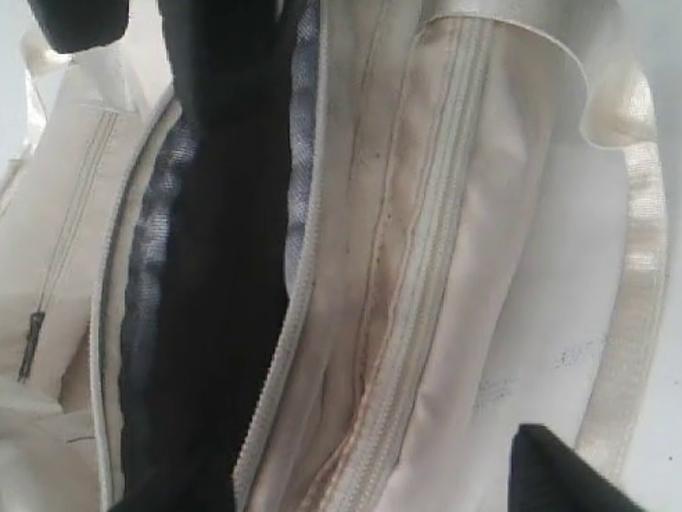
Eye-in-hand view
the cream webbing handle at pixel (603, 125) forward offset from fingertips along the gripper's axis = 7.6 inches
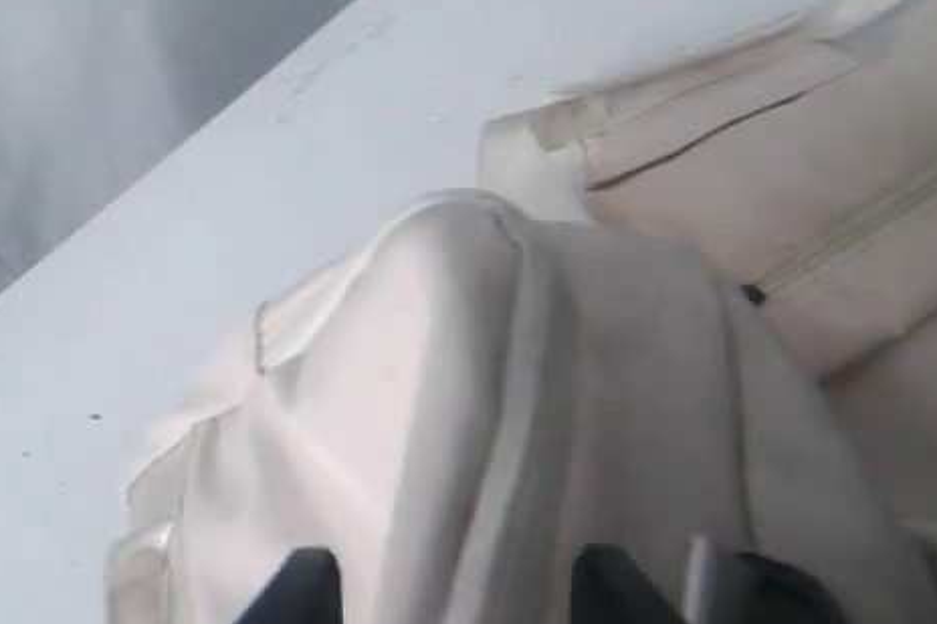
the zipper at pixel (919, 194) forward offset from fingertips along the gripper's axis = 8.3 inches
